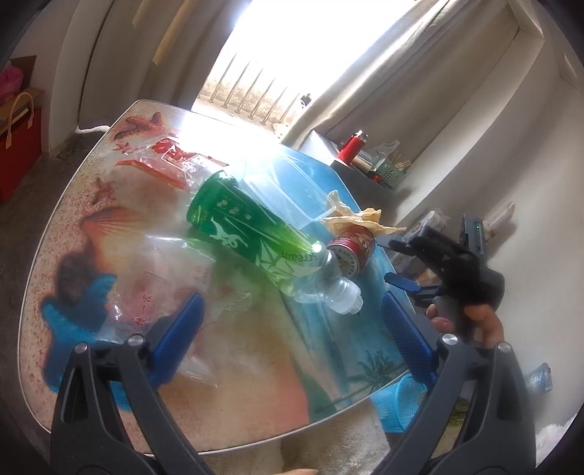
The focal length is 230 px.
the green plastic bottle or the red can at <353, 246> nearer camera - The green plastic bottle
the green plastic bottle grip opening - 0.051 meters
